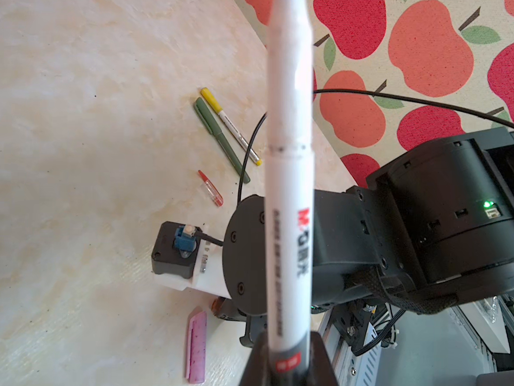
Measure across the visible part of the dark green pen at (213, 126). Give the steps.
Real span ≈ 11.7 cm
Endpoints: (196, 99), (240, 170)
Span in pixels = √((240 − 196)² + (170 − 99)²) = 84 px
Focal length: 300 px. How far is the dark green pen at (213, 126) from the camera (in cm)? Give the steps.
Distance from the camera = focal length × real span ÷ span in pixels = 300 × 11.7 ÷ 84 = 41.8 cm
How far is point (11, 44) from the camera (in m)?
0.297
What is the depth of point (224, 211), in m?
0.396
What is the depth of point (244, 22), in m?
0.679
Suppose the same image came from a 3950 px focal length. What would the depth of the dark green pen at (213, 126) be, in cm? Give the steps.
Distance from the camera = focal length × real span ÷ span in pixels = 3950 × 11.7 ÷ 84 = 550.2 cm
